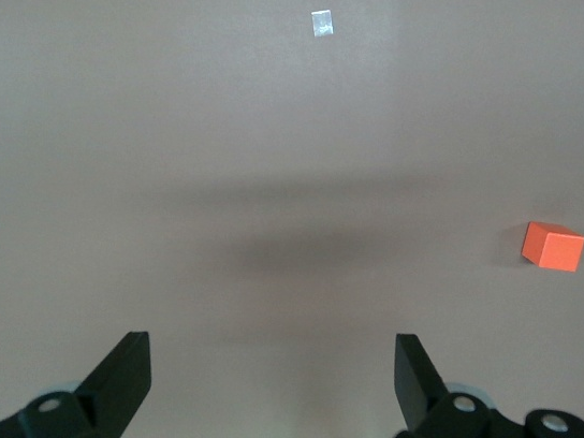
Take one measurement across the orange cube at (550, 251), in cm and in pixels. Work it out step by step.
Actual size ~ 5.9 cm
Edge pixels: (546, 268), (558, 226)
Apparent size = sqrt((558 - 546)**2 + (268 - 226)**2) = 44 px
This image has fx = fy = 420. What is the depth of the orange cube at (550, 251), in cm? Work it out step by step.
Distance from the camera = focal length * actual size / apparent size = 420 * 5.9 / 44 = 56.3 cm
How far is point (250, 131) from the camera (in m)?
0.554
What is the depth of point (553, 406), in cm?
63.6
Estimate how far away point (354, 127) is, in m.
0.551
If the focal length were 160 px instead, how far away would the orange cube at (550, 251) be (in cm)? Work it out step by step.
Distance from the camera = focal length * actual size / apparent size = 160 * 5.9 / 44 = 21.5 cm
